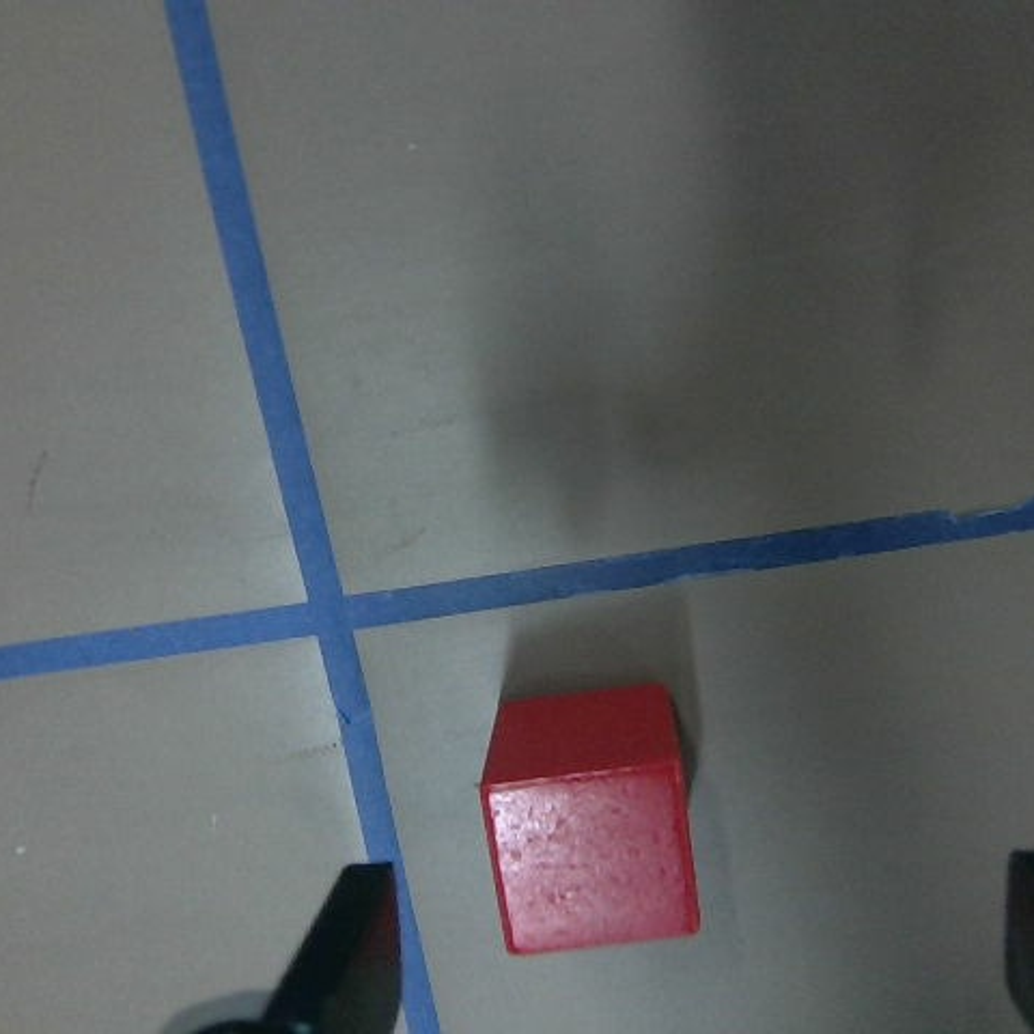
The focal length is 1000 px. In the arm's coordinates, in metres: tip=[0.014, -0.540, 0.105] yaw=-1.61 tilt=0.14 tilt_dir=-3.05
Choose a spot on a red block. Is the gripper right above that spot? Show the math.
Red block: pixel (584, 802)
Going straight down, the gripper lands at: (656, 637)
Offset right in the image ≈ -0.019 m
Offset up in the image ≈ -0.021 m
Image right, in the arm's axes = (cos(yaw), sin(yaw)) = (cos(-1.61), sin(-1.61)) = (-0.039, -0.999)
Image up, in the arm's axes = (-sin(yaw), cos(yaw)) = (0.999, -0.039)
Move = offset right * image right + offset up * image up = -0.019 * (-0.039, -0.999) + (-0.021) * (0.999, -0.039) = (-0.020, 0.020) m
Target = tip + move = (0.014, -0.540) + (-0.020, 0.020) = (-0.006, -0.520) m
Distance to move = sqrt((-0.020)^2 + 0.020^2) = 0.028 m
Lined up (within 0.02 m)? 0.028 >= 0.02, so no
